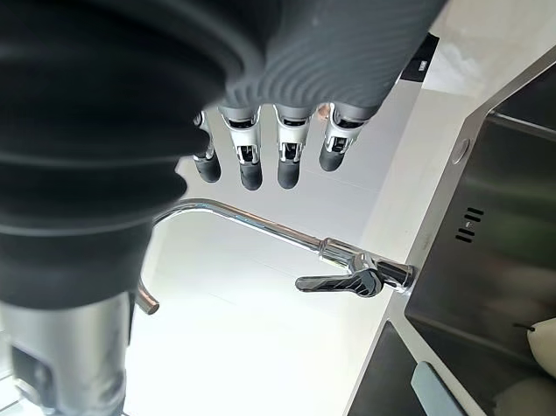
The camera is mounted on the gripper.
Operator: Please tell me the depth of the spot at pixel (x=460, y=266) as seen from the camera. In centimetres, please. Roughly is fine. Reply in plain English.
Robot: I'd estimate 39 cm.
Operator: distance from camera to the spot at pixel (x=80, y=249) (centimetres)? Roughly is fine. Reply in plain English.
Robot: Somewhere near 5 cm.
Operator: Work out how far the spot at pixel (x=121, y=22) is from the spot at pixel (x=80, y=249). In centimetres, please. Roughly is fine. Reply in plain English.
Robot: They're about 4 cm apart.
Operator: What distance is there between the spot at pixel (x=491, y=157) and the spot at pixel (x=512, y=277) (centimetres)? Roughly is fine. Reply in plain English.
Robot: It comes to 16 cm.
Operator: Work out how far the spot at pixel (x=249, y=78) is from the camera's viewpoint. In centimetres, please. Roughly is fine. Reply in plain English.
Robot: About 7 cm from the camera.
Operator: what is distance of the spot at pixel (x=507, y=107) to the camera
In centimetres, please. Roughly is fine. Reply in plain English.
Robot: It's roughly 36 cm from the lens.
